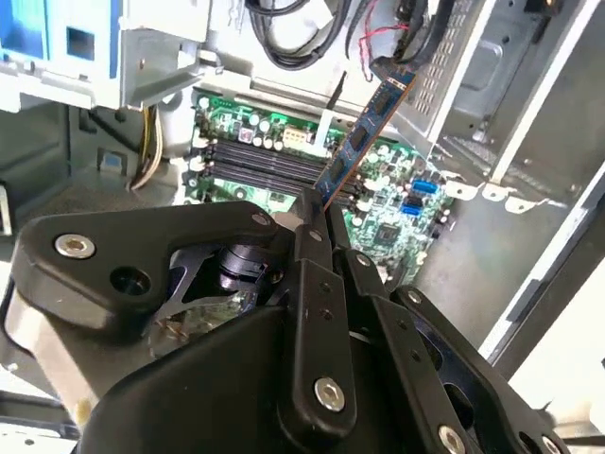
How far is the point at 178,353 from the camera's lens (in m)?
0.065

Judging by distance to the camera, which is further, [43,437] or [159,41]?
[43,437]

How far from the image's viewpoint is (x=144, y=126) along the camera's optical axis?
0.323m

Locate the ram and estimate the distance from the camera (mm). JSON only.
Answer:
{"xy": [364, 132], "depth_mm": 146}

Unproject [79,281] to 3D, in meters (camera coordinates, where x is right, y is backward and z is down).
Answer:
(-0.038, -0.063, 0.009)

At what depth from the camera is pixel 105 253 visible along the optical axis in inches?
2.80

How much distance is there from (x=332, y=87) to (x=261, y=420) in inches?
11.82

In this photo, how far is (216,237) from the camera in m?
0.097

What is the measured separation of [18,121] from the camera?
264 millimetres

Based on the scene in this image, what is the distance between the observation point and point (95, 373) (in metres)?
0.061

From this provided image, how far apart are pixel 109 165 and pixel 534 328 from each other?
1.176ft

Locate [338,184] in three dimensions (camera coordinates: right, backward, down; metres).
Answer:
(0.015, -0.151, -0.017)

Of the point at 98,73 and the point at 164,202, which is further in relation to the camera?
the point at 164,202

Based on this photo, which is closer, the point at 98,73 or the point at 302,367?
the point at 302,367

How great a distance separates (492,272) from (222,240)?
24.6cm

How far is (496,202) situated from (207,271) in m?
0.259

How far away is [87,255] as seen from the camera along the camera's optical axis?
6.9 cm

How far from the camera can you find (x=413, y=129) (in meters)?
0.226
